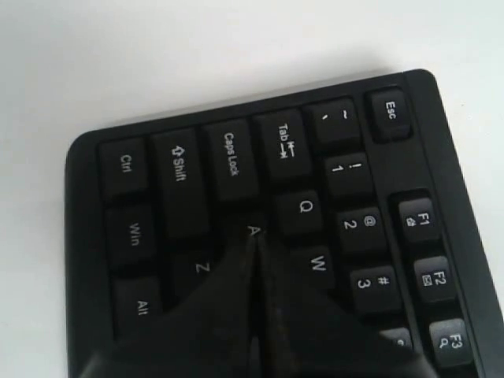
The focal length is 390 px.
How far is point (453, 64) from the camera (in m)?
0.156
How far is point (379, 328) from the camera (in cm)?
12.1
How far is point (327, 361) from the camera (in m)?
0.053
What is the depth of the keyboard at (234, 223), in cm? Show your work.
Real span ≈ 13.8 cm
Endpoints: (65, 224), (475, 223)
Span in pixels = √((475 - 65)² + (224 - 223)²) = 410 px
Depth = focal length × real span / span in pixels = 390 × 13.8 / 410 = 13.1 cm
